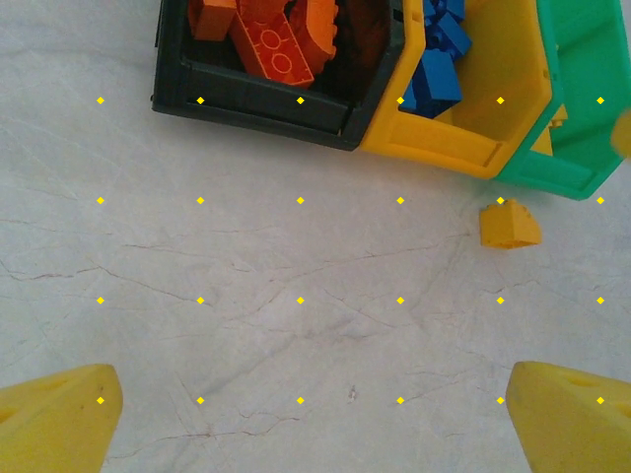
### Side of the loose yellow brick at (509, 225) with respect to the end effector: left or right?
right

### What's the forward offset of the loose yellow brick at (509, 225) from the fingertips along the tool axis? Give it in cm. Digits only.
19.8

